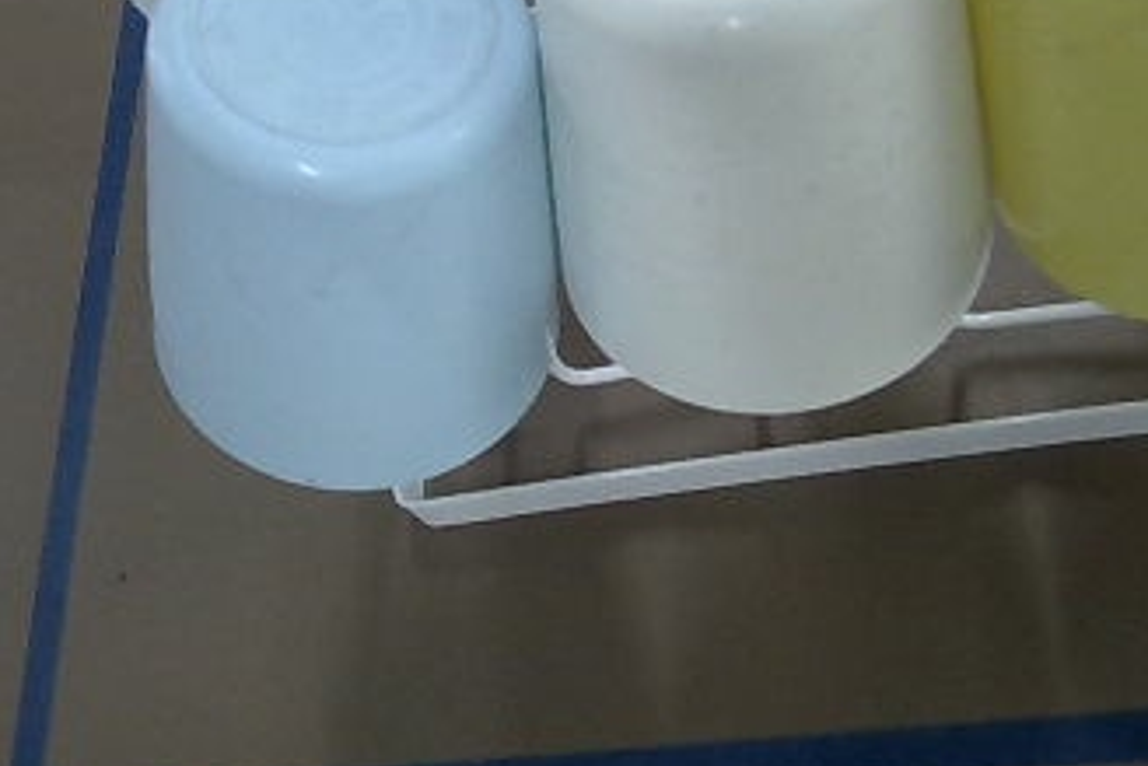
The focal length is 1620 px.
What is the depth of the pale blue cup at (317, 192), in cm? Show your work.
True span ≈ 6.1 cm
Edge pixels: (148, 192), (547, 192)
Apparent span = 547 - 148 = 399 px
Depth = focal length · true span / apparent span = 1620 · 6.1 / 399 = 24.8 cm
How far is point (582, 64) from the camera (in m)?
0.223
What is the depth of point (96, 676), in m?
0.395
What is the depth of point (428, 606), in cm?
37.1
